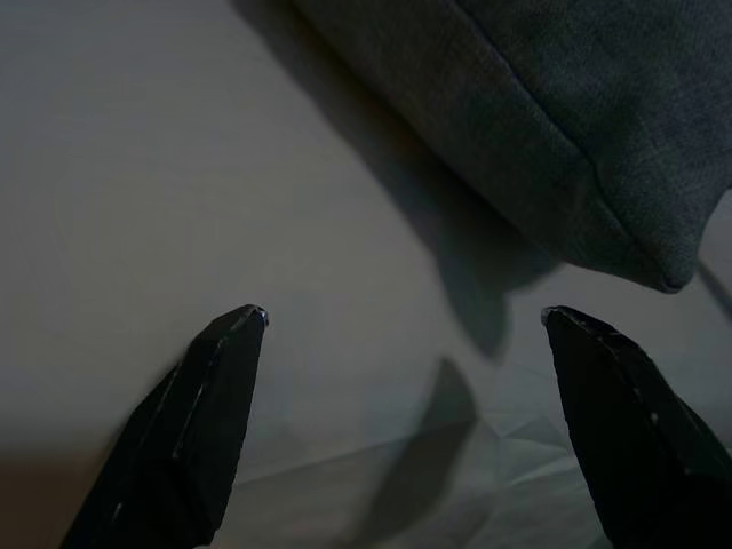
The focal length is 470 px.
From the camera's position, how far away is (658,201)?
116 millimetres

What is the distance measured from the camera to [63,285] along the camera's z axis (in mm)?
103

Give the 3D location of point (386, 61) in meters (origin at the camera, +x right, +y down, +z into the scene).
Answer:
(0.006, -0.076, 0.168)

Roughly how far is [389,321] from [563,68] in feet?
0.283

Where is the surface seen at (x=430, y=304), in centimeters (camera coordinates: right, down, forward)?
(2.0, 1.1, 15.4)

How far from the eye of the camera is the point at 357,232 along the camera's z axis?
159mm

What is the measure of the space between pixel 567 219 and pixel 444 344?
5.3 centimetres

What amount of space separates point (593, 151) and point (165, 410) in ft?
0.388

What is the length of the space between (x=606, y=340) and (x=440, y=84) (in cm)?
10.0

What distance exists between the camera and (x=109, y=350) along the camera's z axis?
0.330 feet

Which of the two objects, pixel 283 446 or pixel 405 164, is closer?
pixel 283 446

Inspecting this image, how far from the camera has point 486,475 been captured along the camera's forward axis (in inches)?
5.51

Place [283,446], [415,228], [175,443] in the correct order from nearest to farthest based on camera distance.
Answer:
[175,443] → [283,446] → [415,228]

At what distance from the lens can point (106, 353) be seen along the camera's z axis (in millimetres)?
100

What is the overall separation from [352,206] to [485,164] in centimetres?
4.7

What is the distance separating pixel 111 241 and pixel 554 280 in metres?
0.153

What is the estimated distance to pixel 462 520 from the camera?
13.7cm

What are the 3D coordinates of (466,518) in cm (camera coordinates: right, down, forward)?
(2.9, 7.3, 13.8)

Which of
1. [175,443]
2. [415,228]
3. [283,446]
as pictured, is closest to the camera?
[175,443]

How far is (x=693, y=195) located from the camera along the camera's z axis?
11.7 cm

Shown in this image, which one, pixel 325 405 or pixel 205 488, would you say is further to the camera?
pixel 325 405

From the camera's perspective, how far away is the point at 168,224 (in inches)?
4.89

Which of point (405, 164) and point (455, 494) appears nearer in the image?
point (455, 494)
